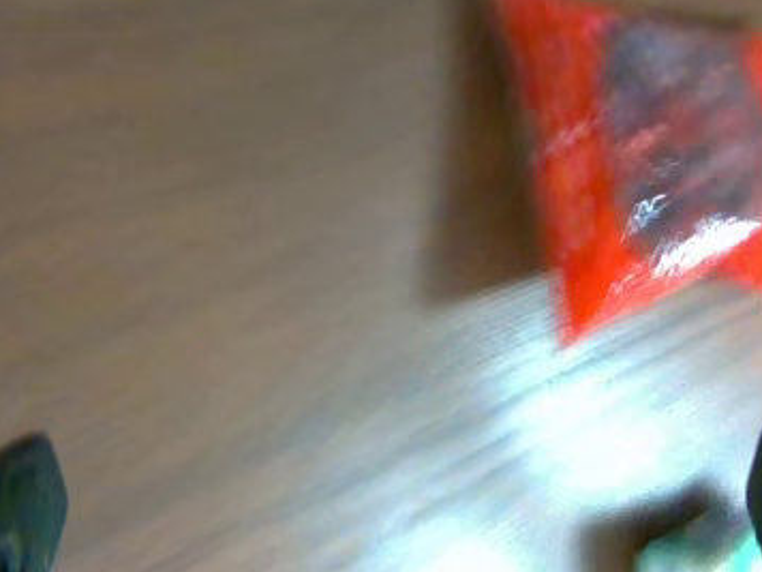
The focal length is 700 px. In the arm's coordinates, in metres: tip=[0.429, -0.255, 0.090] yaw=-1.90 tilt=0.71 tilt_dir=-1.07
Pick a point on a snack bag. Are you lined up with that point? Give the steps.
Snack bag: at (673, 125)
Spot straight below the gripper: (216, 364)
Gap right in the image: about 0.137 m
Gap up in the image: about 0.071 m
Image right, in the arm's axes = (cos(yaw), sin(yaw)) = (cos(-1.90), sin(-1.90)) = (-0.323, -0.946)
Image up, in the arm's axes = (-sin(yaw), cos(yaw)) = (0.946, -0.323)
Move = gap right * image right + gap up * image up = 0.137 * (-0.323, -0.946) + 0.071 * (0.946, -0.323) = (0.023, -0.153) m
Target = tip + move = (0.429, -0.255) + (0.023, -0.153) = (0.452, -0.408) m
Length of the move = sqrt(0.023^2 + (-0.153)^2) = 0.155 m
Lined up (within 0.02 m)? 0.155 >= 0.02, so no
